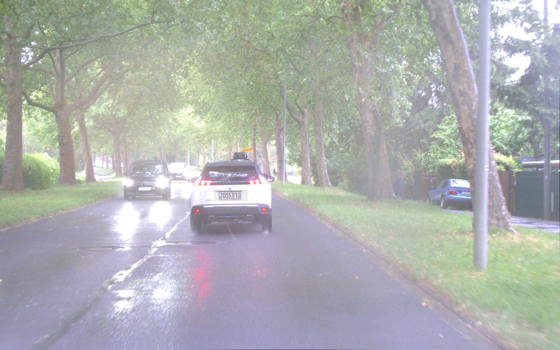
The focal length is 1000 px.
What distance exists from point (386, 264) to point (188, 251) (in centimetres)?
374

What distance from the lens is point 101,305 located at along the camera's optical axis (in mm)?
10686

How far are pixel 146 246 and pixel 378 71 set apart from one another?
57.8 ft

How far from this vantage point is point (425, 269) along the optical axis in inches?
514

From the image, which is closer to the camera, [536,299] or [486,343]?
[486,343]

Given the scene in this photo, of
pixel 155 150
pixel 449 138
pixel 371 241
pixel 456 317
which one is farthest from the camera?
pixel 449 138

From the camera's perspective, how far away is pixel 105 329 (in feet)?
29.9

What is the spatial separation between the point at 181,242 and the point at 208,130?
7.75ft

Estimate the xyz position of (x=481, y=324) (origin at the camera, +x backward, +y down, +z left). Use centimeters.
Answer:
(-934, 142, -190)

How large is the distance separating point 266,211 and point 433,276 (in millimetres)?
8555

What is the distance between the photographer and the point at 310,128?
208 ft

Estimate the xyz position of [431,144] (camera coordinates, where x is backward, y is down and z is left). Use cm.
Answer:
(-6216, -165, -955)

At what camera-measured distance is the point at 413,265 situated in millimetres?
13794

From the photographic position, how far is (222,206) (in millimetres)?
20566

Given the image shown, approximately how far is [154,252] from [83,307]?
6443 mm

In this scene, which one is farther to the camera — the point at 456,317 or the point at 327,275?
the point at 327,275

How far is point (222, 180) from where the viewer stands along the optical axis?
20685 millimetres

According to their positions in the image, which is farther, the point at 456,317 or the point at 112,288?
the point at 112,288

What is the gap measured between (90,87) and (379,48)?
3872 cm

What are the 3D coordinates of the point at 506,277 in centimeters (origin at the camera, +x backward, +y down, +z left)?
(-1183, 125, -270)

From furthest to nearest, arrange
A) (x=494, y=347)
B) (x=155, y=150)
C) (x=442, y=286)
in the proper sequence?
(x=155, y=150) → (x=442, y=286) → (x=494, y=347)

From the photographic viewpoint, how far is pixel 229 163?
816 inches

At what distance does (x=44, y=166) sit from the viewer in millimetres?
69992
